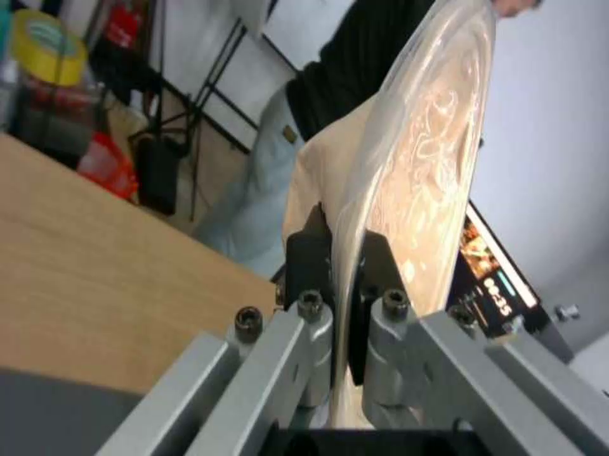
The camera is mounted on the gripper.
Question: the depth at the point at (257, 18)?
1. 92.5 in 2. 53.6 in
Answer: 2.

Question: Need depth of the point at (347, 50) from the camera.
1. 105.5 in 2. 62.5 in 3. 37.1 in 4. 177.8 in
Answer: 3.

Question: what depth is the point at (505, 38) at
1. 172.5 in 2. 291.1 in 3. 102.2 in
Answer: 3.

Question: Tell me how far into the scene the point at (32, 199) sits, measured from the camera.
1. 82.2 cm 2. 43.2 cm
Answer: 2.

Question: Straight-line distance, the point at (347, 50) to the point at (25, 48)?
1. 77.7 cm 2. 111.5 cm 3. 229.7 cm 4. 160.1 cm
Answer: 1.

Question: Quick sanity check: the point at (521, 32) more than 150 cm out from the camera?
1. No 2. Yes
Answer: 2.

